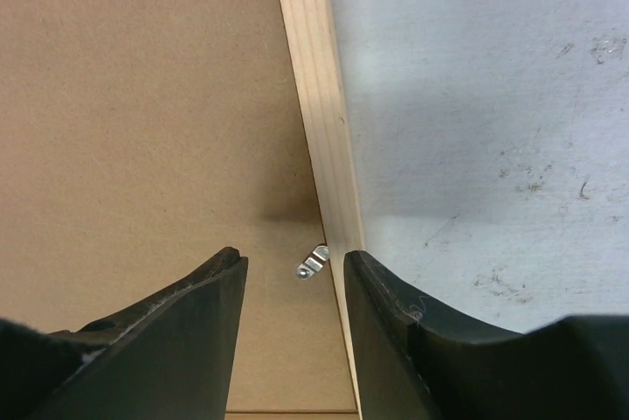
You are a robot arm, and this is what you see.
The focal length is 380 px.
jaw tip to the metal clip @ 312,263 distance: 4 cm.
